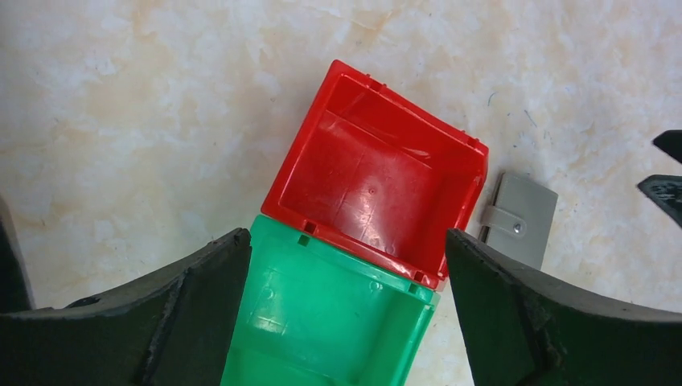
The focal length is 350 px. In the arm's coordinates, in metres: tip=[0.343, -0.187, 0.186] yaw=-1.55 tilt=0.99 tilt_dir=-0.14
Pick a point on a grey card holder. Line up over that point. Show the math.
Grey card holder: at (519, 213)
Spot straight below the gripper: (314, 235)
Gap right in the image ≈ 0.221 m
Gap up in the image ≈ 0.020 m
Image right, in the arm's axes = (cos(yaw), sin(yaw)) = (cos(-1.55), sin(-1.55)) = (0.021, -1.000)
Image up, in the arm's axes = (-sin(yaw), cos(yaw)) = (1.000, 0.021)
Move = gap right × image right + gap up × image up = 0.221 × (0.021, -1.000) + 0.020 × (1.000, 0.021) = (0.025, -0.221) m
Target = tip + move = (0.343, -0.187) + (0.025, -0.221) = (0.368, -0.408) m
Length of the move = √(0.025² + (-0.221)²) = 0.222 m
Already lined up (within 0.02 m)? 0.222 ≥ 0.02, so no
